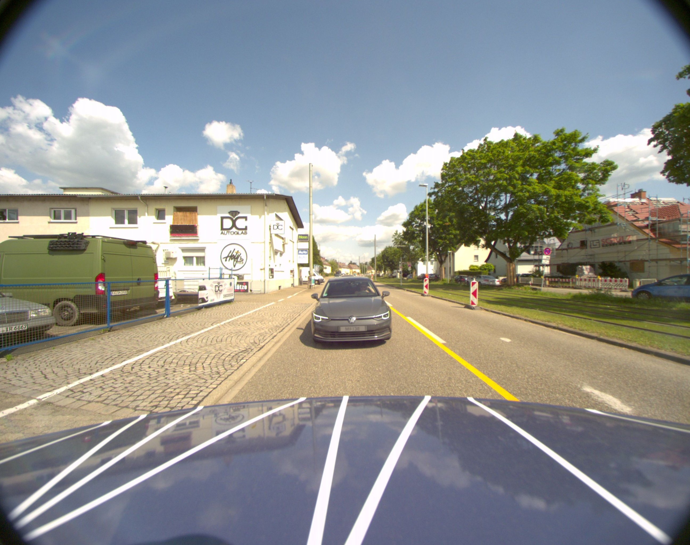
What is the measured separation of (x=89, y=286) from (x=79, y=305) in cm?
168

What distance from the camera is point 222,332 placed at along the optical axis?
6.80m

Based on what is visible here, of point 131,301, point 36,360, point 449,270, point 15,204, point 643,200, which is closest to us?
point 36,360

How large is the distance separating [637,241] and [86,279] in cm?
3933

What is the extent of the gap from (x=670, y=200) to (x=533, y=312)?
35893 millimetres

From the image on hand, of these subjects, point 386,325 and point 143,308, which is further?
point 143,308

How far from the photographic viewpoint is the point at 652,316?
30.5ft

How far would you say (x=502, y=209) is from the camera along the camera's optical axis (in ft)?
90.3

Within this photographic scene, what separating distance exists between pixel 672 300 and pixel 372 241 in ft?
142

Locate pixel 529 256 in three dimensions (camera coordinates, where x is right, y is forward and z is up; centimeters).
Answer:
(3137, 4148, 314)

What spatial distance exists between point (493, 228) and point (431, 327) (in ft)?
76.5

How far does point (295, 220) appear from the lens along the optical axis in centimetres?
2728

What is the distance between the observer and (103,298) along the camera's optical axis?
6.80 meters

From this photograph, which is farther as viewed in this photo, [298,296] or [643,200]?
[643,200]

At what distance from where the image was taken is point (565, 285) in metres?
26.4

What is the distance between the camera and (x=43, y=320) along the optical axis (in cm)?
526

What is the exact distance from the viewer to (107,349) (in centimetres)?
526

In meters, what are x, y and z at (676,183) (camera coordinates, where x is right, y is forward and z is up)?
(13.84, 10.16, 3.86)

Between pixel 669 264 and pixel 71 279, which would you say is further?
pixel 669 264

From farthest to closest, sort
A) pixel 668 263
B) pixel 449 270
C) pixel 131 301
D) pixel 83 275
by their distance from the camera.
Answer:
pixel 449 270
pixel 668 263
pixel 131 301
pixel 83 275

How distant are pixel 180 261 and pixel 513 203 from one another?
92.6 ft

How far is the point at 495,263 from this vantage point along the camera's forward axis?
4749 cm

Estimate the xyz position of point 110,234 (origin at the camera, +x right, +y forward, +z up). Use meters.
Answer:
(-17.43, 17.92, 3.00)
